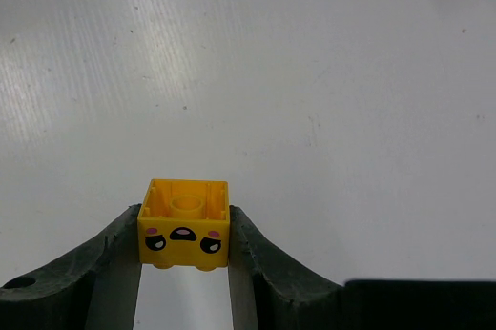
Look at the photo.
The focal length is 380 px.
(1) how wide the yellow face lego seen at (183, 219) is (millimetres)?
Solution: 31 millimetres
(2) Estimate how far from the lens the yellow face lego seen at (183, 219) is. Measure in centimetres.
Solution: 12.8 centimetres
